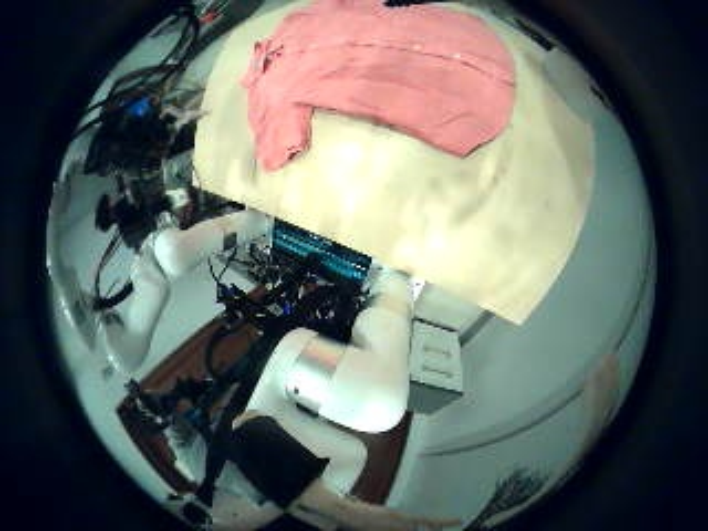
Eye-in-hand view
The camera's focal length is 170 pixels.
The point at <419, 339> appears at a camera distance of 107.2 cm.
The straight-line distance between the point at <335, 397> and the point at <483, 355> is 121.8 cm.
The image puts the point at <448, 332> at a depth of 113.8 cm.
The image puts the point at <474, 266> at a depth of 28.4 cm.
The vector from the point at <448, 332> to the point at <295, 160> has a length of 145.0 cm.
